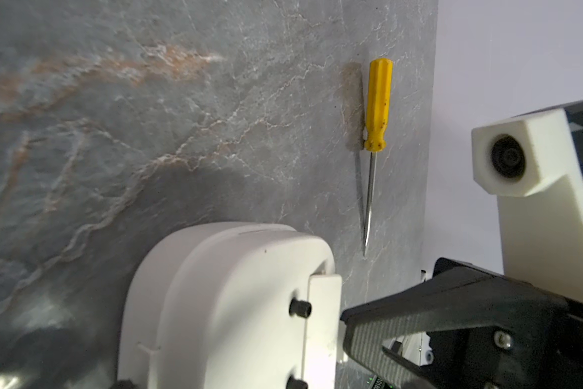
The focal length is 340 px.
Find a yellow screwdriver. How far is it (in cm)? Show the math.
Position in the image: (382, 66)
Edge pixels: (365, 256), (382, 58)
Size in pixels = √((382 − 365)² + (256 − 58)²) = 199 px
Actual size ≈ 16.1 cm
Depth = focal length × actual size / size in pixels = 340 × 16.1 / 199 = 27.5 cm
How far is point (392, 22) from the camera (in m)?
0.323
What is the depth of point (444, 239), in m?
0.599
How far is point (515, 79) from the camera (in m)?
0.495
